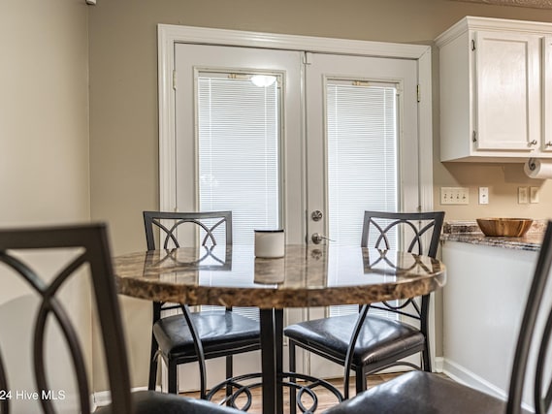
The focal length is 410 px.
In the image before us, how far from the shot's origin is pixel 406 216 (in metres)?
1.87

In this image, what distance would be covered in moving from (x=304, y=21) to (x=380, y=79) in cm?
59

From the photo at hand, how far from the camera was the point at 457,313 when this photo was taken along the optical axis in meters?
2.46

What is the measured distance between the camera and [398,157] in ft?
8.38

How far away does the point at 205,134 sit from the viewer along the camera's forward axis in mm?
2354

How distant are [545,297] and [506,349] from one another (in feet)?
1.33

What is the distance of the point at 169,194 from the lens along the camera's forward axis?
7.54 feet

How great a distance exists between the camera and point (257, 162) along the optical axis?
7.91 feet

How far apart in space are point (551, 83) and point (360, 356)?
6.78 ft

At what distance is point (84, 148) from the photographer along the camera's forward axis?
2.16 m

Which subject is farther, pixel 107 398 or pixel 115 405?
pixel 107 398

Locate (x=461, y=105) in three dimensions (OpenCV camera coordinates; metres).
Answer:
(1.10, -0.61, 2.39)

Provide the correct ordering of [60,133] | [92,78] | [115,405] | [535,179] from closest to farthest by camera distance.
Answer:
[115,405] < [60,133] < [92,78] < [535,179]

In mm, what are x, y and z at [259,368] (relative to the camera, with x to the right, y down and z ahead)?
(-94, 938, 2357)

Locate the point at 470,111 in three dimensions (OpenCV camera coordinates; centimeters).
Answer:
(113, -55, 232)

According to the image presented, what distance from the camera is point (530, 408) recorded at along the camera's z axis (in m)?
1.86

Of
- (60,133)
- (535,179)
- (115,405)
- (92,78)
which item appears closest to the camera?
(115,405)

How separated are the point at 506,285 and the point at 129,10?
8.16ft

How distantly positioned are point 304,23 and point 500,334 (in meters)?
2.06

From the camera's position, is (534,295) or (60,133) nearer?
(534,295)

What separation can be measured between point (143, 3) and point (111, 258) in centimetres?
216

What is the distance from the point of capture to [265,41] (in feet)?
7.81

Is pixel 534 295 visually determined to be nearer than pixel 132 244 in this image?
Yes
